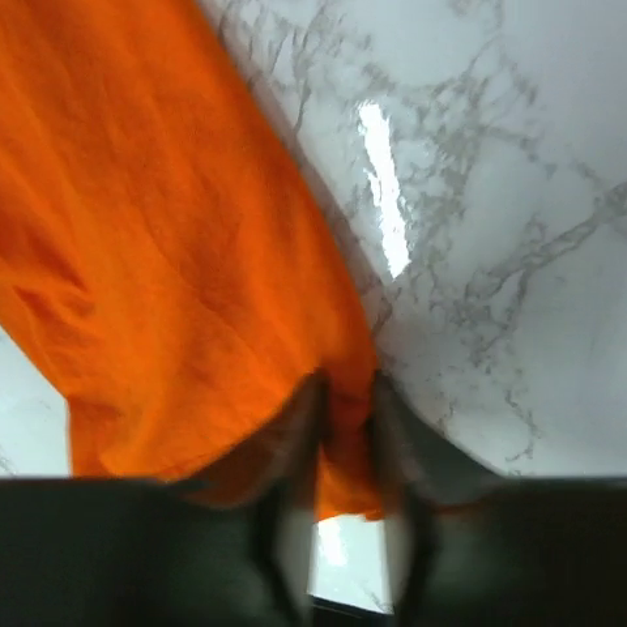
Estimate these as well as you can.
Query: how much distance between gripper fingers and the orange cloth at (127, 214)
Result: Approximately 8.4 cm.
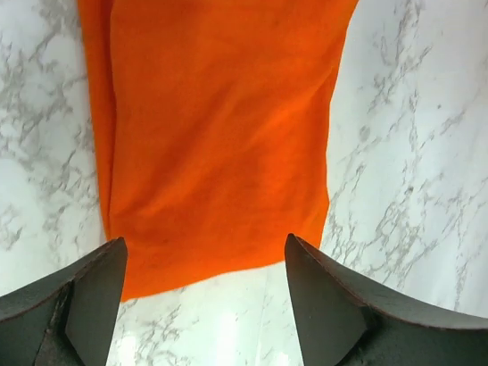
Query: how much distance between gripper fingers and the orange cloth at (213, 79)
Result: Approximately 9.8 cm.
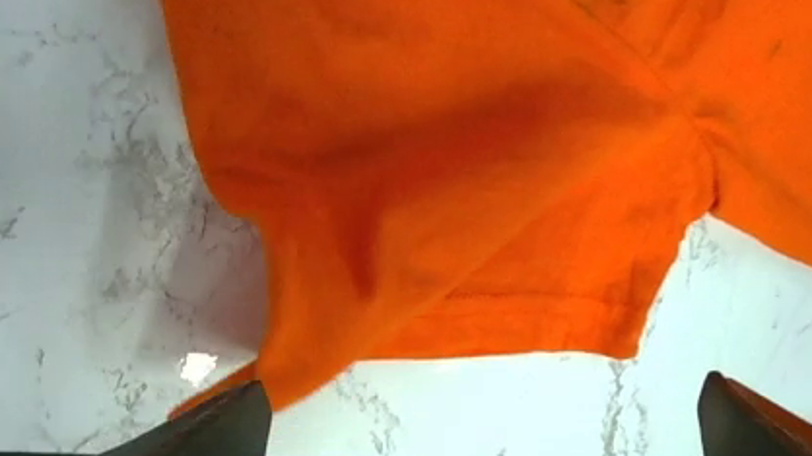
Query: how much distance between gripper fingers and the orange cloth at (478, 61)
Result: Approximately 9.7 cm.
